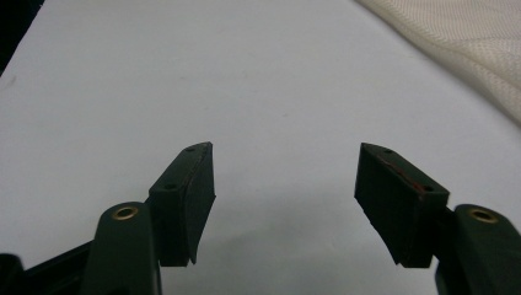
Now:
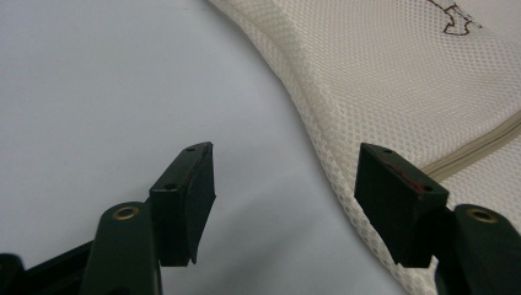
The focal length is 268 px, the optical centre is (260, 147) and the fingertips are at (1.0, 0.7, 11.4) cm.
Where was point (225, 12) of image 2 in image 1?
[447, 62]
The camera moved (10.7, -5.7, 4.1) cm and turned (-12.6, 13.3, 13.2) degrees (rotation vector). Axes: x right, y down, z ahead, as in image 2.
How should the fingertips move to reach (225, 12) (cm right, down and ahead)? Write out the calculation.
In image 1: (447, 62)
Lens distortion: small
Corrected for the turn = (447, 62) rotated by (12.6, -13.3, -13.2) degrees = (352, -28)
Disparity in x = 352 - 225 = 127 px
Pixels from centre = 352 - 260 = 92 px
Depth = (focal length * move right - pixels from centre * move ahead) / disparity = (268 * 10.7 - 92 * 4.1) / 127 = (2867.6 - 377.2) / 127 = 2490.4 / 127 = 19.6 cm
Right of the camera = (x - centre x) * depth / focal length = (225 - 260) * 19.6 / 268 = -2.6 cm
Down from the camera = (y - centre y) * depth / focal length = (12 - 147) * 19.6 / 268 = -9.9 cm
From the fingertips = (right, down, depth) - fingertips = (-2.6, -9.9, 19.6) - (1.0, 0.7, 11.4) = (-3.6, -10.6, 8.2) cm
Between the fingers? no
